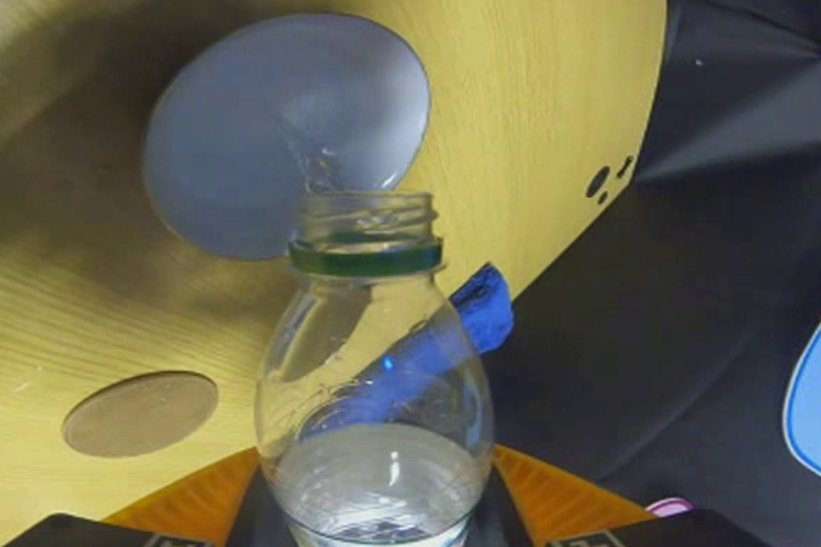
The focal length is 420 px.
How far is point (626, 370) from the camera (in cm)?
40.3
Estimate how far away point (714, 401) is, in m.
0.33
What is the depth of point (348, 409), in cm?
9.6
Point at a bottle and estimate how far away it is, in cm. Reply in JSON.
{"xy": [376, 437], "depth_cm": 9.7}
